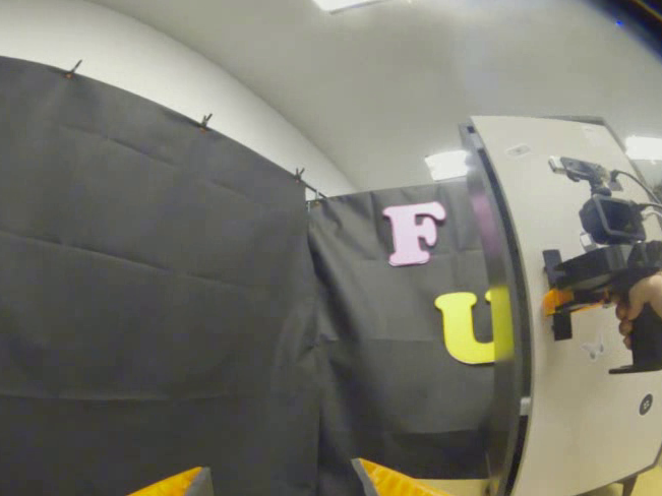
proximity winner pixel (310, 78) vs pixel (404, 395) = pixel (404, 395)
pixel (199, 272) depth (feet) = 3.3
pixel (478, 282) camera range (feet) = 4.5
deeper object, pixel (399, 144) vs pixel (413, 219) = pixel (399, 144)
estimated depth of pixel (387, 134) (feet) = 10.6
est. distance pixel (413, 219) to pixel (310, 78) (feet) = 5.7
